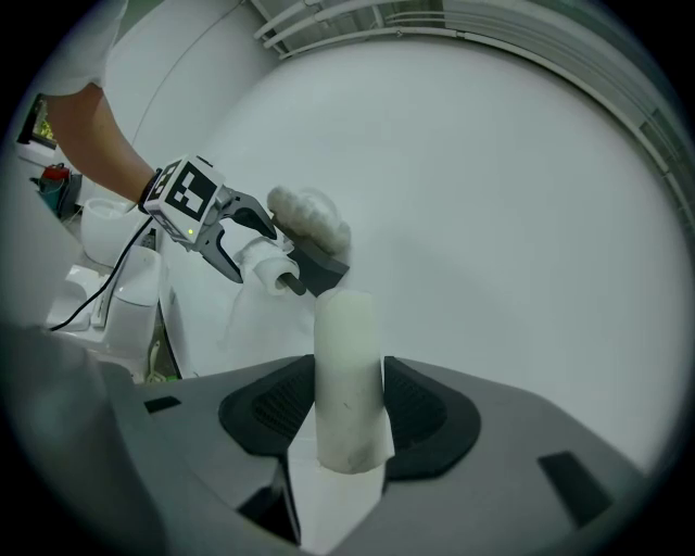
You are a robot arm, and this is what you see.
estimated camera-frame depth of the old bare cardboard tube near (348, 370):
4 inches
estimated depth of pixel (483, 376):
8 inches
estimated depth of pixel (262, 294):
16 inches
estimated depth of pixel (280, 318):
14 inches
